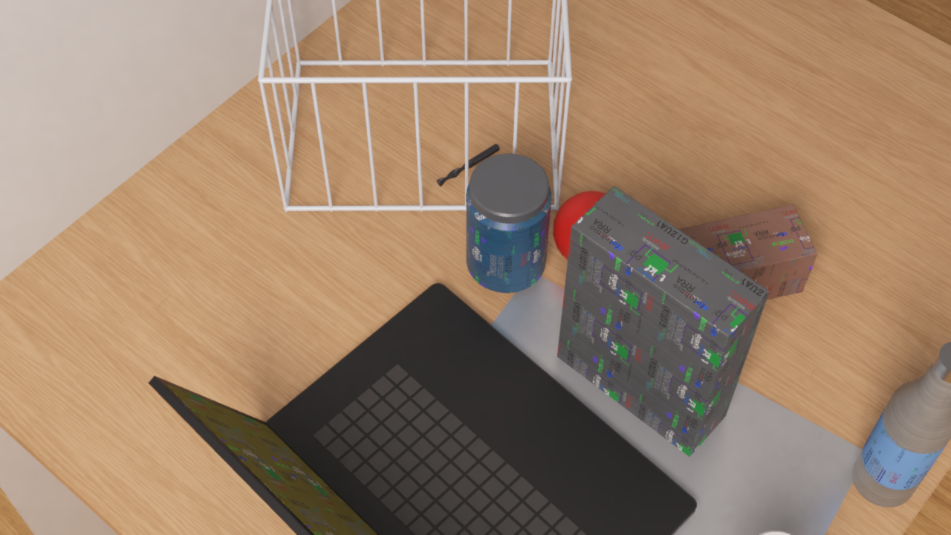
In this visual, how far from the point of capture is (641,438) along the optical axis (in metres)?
1.286

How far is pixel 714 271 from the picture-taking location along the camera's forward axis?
1.121 meters

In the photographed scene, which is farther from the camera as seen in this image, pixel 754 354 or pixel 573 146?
pixel 573 146

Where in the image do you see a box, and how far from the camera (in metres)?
[656,319], 1.148 metres

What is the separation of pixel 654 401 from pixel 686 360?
0.104m

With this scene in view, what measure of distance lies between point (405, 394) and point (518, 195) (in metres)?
0.224

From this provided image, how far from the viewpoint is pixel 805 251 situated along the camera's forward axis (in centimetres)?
132.5

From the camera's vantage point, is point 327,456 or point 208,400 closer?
point 208,400

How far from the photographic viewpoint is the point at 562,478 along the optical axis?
125.0cm

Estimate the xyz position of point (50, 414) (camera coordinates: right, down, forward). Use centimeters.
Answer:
(-41.7, 14.5, 130.0)

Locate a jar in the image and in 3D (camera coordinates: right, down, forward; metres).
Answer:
(507, 222), at (0.031, -0.043, 1.272)

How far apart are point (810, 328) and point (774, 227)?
11.2cm

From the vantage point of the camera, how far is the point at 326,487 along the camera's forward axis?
1.220 m

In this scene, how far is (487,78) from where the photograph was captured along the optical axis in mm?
1263

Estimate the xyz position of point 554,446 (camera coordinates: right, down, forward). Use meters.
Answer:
(0.076, 0.171, 1.267)

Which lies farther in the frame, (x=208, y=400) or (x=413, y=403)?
(x=413, y=403)

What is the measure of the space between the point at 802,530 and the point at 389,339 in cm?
43.8

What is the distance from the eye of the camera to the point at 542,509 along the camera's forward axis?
1.232 metres

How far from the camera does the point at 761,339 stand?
1352 millimetres
